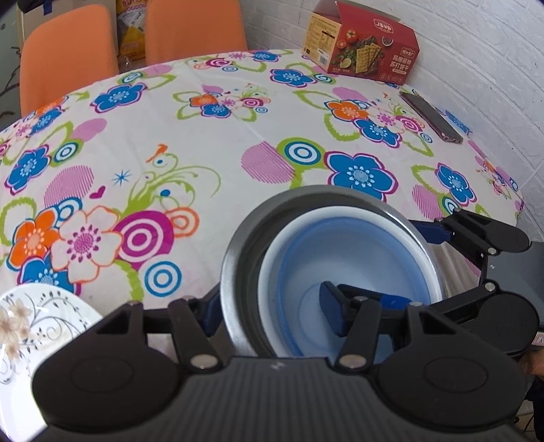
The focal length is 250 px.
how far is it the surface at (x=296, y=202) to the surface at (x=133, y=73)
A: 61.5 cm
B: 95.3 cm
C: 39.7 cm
C
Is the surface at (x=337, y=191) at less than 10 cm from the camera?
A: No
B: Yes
A
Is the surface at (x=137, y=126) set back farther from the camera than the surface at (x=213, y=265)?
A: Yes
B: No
A
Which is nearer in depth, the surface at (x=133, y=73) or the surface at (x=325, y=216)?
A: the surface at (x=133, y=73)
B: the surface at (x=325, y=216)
B
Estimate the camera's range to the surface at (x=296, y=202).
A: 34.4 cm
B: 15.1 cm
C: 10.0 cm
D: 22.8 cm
B
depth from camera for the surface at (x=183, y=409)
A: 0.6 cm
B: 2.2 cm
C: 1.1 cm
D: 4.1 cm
D
